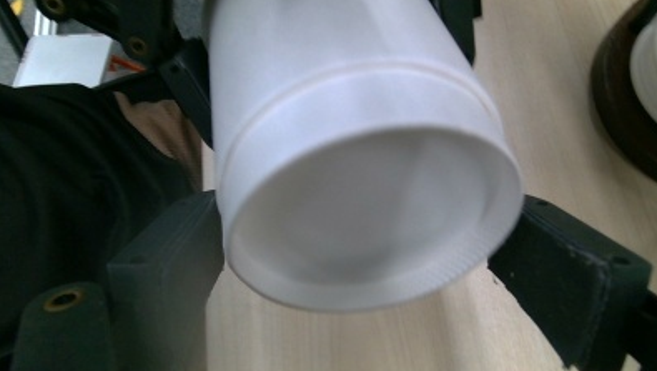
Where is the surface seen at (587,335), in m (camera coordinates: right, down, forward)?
(0.047, 0.027, 0.066)

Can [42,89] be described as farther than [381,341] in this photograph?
Yes

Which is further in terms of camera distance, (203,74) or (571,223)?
(203,74)

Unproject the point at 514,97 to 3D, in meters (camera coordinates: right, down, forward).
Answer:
(0.088, -0.042, 0.171)

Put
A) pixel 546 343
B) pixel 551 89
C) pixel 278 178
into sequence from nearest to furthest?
pixel 278 178, pixel 546 343, pixel 551 89

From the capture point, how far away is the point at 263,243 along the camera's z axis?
3.00 inches

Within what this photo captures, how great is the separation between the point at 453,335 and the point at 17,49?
1.35 m

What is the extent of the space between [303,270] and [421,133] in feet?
0.14

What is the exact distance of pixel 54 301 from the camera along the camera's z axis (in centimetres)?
5.8

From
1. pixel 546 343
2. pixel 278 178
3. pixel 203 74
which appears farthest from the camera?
pixel 546 343

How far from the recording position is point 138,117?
304mm

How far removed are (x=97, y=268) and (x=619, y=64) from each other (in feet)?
1.01

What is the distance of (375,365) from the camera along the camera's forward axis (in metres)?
0.15

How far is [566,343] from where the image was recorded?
7.1cm

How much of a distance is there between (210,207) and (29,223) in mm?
208

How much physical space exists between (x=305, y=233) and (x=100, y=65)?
0.96 metres

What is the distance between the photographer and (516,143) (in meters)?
0.17

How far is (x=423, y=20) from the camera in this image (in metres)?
0.08

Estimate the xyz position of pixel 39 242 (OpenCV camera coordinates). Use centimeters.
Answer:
(-17.6, 3.4, 21.5)

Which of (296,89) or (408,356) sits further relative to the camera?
(408,356)

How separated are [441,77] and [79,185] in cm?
25.8

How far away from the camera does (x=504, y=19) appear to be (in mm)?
182

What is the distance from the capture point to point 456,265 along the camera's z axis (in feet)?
0.28
